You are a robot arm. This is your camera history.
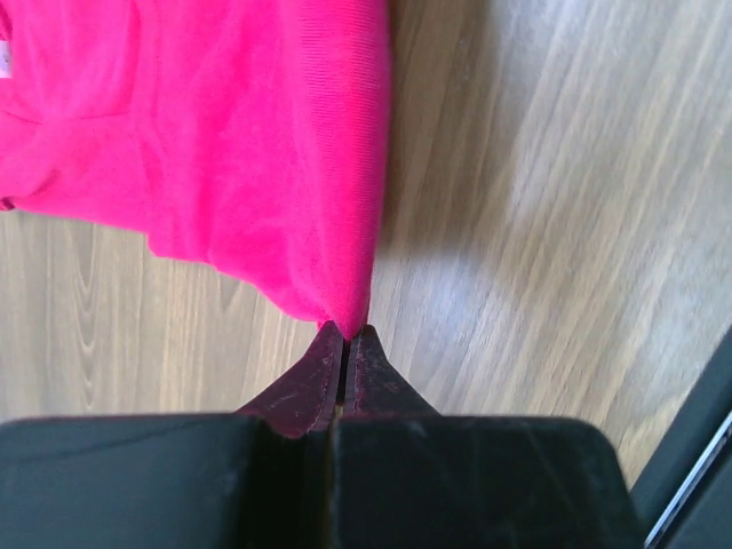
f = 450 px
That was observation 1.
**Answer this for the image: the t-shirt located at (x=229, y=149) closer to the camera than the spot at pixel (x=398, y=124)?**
No.

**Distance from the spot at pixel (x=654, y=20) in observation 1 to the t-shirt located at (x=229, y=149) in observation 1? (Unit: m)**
About 0.201 m.

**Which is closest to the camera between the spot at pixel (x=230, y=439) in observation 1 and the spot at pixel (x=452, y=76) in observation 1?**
The spot at pixel (x=230, y=439) in observation 1.

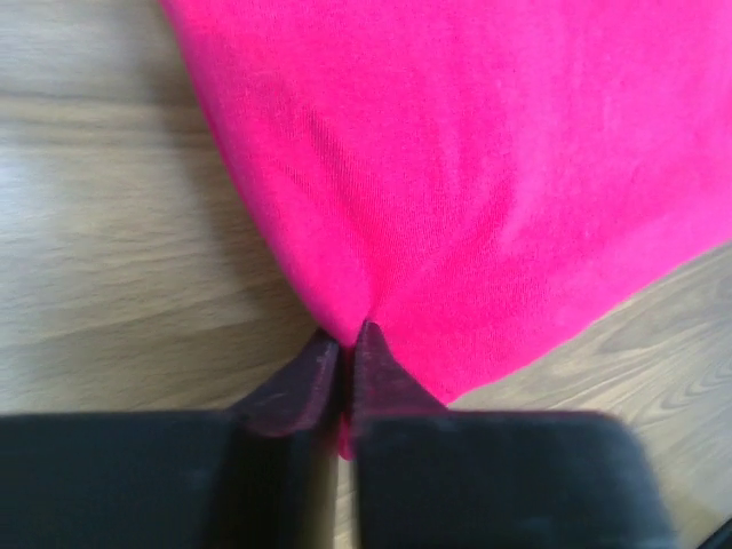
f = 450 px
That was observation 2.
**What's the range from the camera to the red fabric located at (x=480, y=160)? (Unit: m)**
About 0.156 m.

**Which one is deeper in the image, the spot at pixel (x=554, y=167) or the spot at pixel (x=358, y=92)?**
The spot at pixel (x=554, y=167).

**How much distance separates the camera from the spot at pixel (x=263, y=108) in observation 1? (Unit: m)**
About 0.233 m.

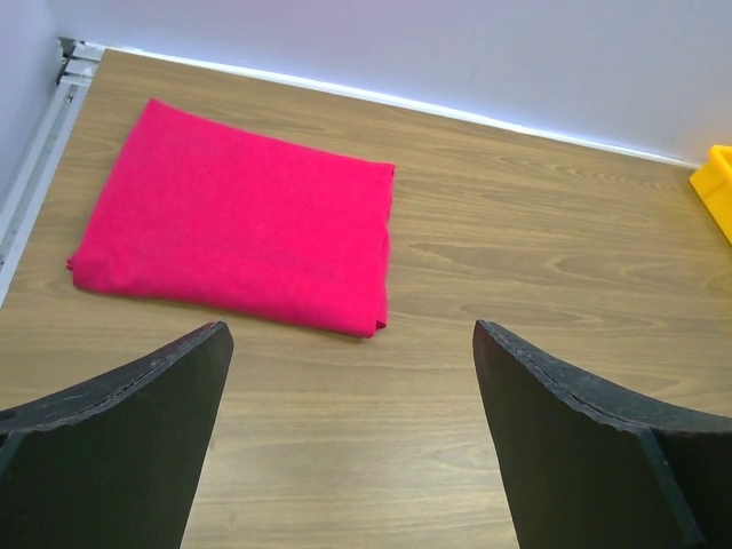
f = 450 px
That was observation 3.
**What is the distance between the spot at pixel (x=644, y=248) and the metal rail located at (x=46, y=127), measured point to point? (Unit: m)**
About 0.730 m.

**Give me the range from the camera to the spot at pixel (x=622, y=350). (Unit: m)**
About 0.504 m.

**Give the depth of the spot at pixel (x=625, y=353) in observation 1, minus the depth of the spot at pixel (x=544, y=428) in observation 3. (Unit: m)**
0.097 m.

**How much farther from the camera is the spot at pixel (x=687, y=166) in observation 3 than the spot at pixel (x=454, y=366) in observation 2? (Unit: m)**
0.581 m.

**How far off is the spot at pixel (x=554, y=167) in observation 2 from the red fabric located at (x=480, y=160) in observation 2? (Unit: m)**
About 0.038 m.

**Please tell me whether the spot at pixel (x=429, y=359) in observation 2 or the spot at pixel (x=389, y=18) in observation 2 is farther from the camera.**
The spot at pixel (x=429, y=359) in observation 2.

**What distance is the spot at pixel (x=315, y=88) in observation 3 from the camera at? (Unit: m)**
About 0.585 m.

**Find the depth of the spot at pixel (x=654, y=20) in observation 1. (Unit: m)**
About 0.159 m.

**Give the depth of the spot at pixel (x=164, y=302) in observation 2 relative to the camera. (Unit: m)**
About 0.127 m.

